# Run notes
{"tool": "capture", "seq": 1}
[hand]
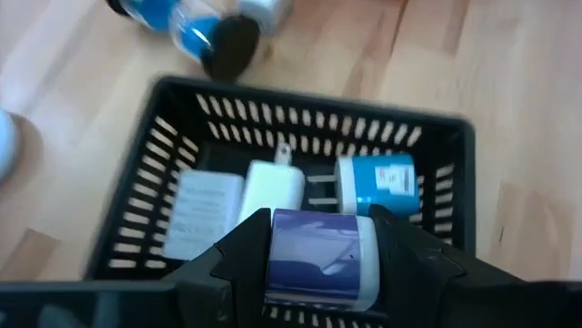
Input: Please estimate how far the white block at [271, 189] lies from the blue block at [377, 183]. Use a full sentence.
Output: The direct distance between the white block at [271, 189] and the blue block at [377, 183] works out to 5.2 cm.
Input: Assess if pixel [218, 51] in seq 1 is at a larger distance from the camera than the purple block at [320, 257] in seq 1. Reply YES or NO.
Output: YES
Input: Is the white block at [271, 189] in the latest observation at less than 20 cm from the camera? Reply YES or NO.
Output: YES
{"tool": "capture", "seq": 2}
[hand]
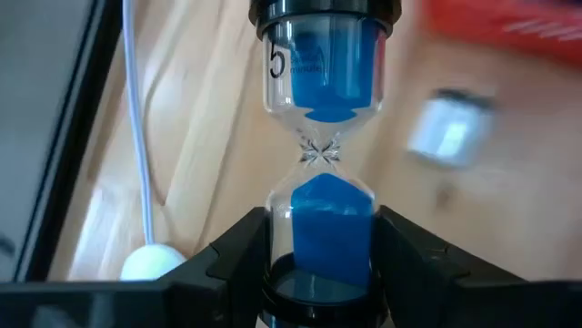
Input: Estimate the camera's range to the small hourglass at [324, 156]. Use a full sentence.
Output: The estimated depth of the small hourglass at [324, 156] from the camera is 9.2 cm.
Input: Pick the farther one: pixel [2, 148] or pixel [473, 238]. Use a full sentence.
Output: Between pixel [2, 148] and pixel [473, 238], the more distant from the lens is pixel [2, 148].
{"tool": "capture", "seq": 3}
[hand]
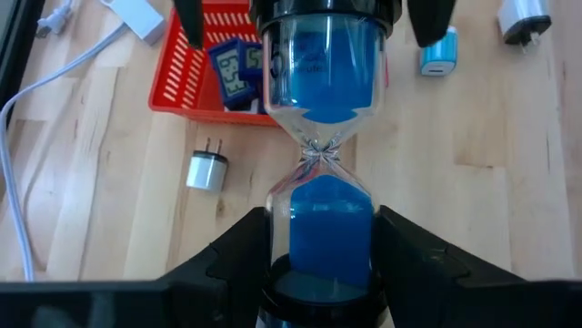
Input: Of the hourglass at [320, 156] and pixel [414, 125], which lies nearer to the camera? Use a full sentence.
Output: Of the hourglass at [320, 156] and pixel [414, 125], nearest the camera position is the hourglass at [320, 156].
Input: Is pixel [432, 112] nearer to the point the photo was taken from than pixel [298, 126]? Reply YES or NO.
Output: NO
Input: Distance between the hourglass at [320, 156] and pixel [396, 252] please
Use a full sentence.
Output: The Euclidean distance from the hourglass at [320, 156] to pixel [396, 252] measures 3.6 cm.
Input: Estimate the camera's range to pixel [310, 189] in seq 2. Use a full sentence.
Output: The distance between the lens and pixel [310, 189] in seq 2 is 8.7 cm.
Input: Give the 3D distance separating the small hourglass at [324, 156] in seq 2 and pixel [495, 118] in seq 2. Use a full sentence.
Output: The small hourglass at [324, 156] in seq 2 and pixel [495, 118] in seq 2 sit about 12.3 cm from each other.
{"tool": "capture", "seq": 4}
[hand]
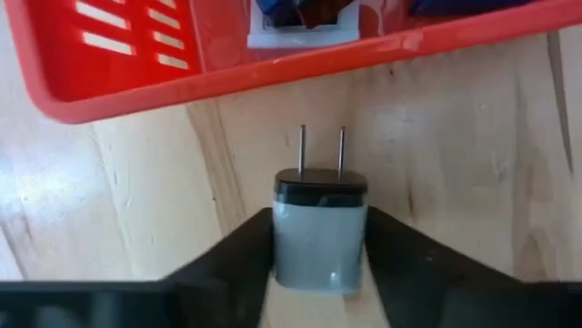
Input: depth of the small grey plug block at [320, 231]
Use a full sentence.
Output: From the lens, the small grey plug block at [320, 231] is about 8.5 cm away.
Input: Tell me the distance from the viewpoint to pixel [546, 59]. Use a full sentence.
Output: From the viewpoint of this photo, pixel [546, 59] is 9.8 cm away.
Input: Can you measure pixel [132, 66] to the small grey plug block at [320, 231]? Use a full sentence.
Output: In the real scene, pixel [132, 66] and the small grey plug block at [320, 231] are separated by 7.1 cm, point to point.
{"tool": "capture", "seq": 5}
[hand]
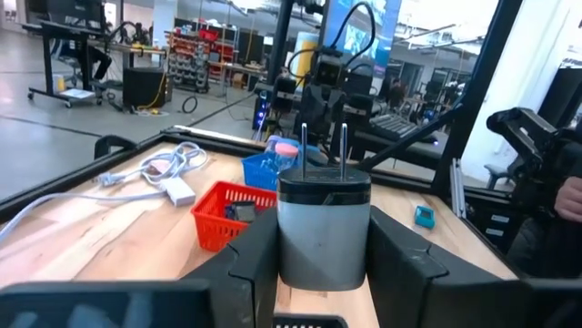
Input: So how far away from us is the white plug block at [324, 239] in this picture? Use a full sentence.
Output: The distance between the lens and the white plug block at [324, 239] is 8.3 cm.
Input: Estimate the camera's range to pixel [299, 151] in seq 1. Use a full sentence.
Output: Measured from the camera, pixel [299, 151] in seq 1 is 18.0 cm away.
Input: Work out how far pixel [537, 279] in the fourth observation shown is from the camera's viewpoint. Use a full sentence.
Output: The camera depth at pixel [537, 279] in the fourth observation shown is 10.7 cm.
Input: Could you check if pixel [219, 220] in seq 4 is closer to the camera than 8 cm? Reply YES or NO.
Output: NO
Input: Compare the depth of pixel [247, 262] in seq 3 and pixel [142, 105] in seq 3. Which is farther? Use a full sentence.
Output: In terms of distance to the camera, between pixel [247, 262] in seq 3 and pixel [142, 105] in seq 3 the larger belongs to pixel [142, 105] in seq 3.
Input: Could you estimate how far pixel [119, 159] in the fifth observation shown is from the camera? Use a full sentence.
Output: Pixel [119, 159] in the fifth observation shown is at a depth of 57.8 cm.
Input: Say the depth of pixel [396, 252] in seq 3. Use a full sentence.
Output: Looking through the camera, pixel [396, 252] in seq 3 is about 8.1 cm away.
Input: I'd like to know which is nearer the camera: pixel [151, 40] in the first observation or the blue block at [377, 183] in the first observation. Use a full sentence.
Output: Pixel [151, 40] in the first observation and the blue block at [377, 183] in the first observation differ in depth, and the closer of them is the blue block at [377, 183] in the first observation.
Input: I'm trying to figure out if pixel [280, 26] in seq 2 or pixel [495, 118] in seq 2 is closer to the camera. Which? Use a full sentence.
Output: Of the two, pixel [280, 26] in seq 2 and pixel [495, 118] in seq 2, the one nearest the camera is pixel [280, 26] in seq 2.
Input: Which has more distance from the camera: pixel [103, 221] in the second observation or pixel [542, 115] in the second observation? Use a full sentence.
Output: Of the two, pixel [542, 115] in the second observation and pixel [103, 221] in the second observation, the farther is pixel [103, 221] in the second observation.
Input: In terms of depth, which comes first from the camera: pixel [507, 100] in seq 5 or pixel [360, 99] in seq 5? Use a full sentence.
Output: From the camera's viewpoint, the closer of pixel [507, 100] in seq 5 and pixel [360, 99] in seq 5 is pixel [360, 99] in seq 5.
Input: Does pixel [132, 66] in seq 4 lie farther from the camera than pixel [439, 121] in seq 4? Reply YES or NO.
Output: NO
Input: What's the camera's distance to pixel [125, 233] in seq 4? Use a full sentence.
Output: Relative to the camera, pixel [125, 233] in seq 4 sits at a depth of 12.4 cm.
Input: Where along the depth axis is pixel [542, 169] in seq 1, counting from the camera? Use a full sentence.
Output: Pixel [542, 169] in seq 1 appears at a camera distance of 18.3 cm.
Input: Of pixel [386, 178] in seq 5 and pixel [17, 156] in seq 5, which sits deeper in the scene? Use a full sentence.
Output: In terms of distance to the camera, between pixel [386, 178] in seq 5 and pixel [17, 156] in seq 5 the larger belongs to pixel [17, 156] in seq 5.
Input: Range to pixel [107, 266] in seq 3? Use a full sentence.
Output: The estimated depth of pixel [107, 266] in seq 3 from the camera is 29.3 cm.
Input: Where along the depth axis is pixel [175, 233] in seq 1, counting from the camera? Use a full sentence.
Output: The photo places pixel [175, 233] in seq 1 at a depth of 15.2 cm.
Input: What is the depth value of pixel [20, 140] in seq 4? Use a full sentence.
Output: Measured from the camera, pixel [20, 140] in seq 4 is 12.5 cm away.
